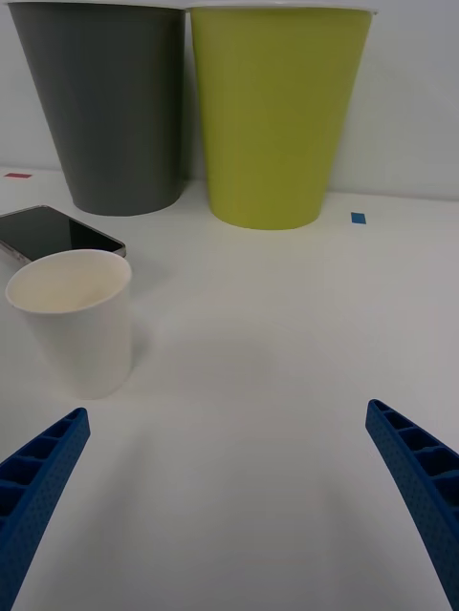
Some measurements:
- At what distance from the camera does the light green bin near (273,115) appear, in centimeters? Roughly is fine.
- It's about 39 centimeters away.
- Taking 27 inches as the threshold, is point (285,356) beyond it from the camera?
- no
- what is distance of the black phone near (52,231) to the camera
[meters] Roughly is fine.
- It's 0.38 meters away.
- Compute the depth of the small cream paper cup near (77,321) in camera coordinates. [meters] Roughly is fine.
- Looks like 0.21 meters.
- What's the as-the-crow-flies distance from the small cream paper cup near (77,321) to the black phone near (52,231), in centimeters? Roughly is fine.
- roughly 22 centimeters
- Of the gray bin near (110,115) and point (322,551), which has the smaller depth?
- Point (322,551) is the nearer one.
